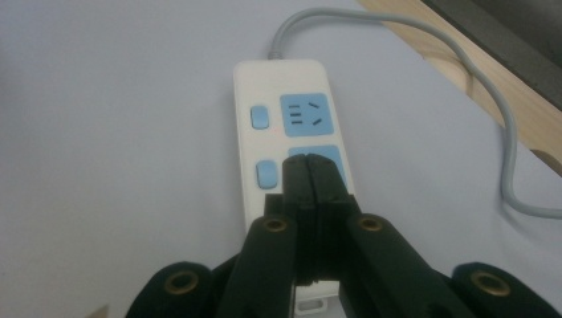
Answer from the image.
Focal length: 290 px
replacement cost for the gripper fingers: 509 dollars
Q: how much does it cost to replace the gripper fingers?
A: 509 dollars
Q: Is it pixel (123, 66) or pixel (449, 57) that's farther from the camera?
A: Pixel (449, 57).
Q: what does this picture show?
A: it shows a black gripper over a white and blue power strip on a light surface.
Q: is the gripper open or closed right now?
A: the gripper looks closed, with its fingers together.
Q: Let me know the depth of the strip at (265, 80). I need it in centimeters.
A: Around 21.1 cm.
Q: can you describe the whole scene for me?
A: a white power strip with light blue sockets and switches lies on a pale, flat surface, with a grey cable curving away to the right. a dark gripper reaches in from the bottom and hides part of it. there's some light wood past the edge of the surface at the upper right.
